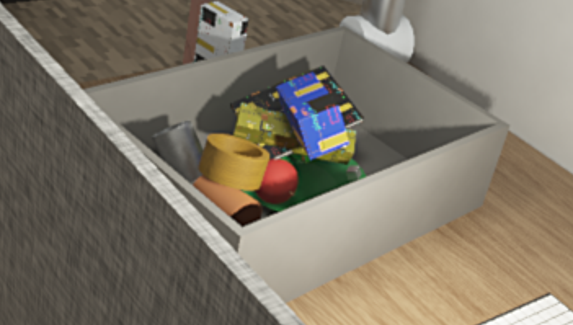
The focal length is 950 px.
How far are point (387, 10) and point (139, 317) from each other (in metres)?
0.94

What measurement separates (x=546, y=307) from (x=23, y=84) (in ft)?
2.74

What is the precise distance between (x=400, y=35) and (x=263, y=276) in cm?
75.4

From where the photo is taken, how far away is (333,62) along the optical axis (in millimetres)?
1829

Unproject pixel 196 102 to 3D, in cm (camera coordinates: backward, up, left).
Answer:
(-161.5, 10.3, 15.3)

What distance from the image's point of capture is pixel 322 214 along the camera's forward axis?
1320mm

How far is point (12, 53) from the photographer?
1258 millimetres

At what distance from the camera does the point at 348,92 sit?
183.2 cm

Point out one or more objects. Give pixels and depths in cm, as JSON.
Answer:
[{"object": "box", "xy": [312, 115], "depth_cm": 144.8}, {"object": "mug", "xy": [180, 149], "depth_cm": 149.8}]

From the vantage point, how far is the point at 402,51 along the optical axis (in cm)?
188.5

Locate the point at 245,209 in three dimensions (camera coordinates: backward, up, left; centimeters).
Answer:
(-139.7, -6.9, 6.0)

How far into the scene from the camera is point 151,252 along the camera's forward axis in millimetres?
1052

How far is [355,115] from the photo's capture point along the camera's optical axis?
5.326ft

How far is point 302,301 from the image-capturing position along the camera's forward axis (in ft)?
4.55
